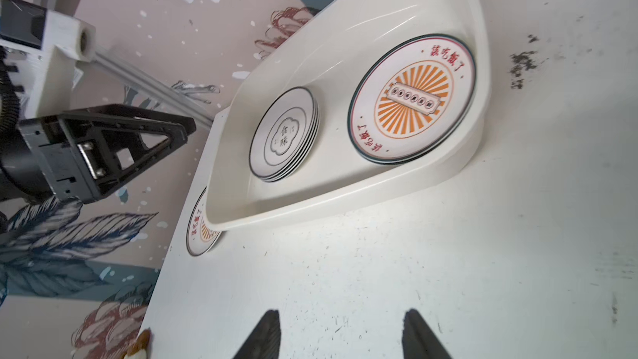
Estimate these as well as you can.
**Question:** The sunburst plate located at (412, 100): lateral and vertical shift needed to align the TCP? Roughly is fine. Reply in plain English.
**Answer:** In the wrist camera view, aligning the jaws with the sunburst plate located at (412, 100) takes a move of 10 cm right and 1 cm up.

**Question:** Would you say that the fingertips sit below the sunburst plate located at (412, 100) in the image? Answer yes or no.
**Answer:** Yes.

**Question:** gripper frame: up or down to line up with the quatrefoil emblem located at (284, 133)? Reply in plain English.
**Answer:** To aim directly at the quatrefoil emblem located at (284, 133), the end effector must shift, in its own frame, down.

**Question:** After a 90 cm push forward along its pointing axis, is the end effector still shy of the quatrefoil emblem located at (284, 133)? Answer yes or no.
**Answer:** No

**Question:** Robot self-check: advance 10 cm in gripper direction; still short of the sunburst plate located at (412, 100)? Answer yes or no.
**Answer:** Yes

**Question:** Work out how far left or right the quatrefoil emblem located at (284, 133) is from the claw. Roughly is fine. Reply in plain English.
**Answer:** To be in line with the quatrefoil emblem located at (284, 133), the fingertips should slide 10 cm left.

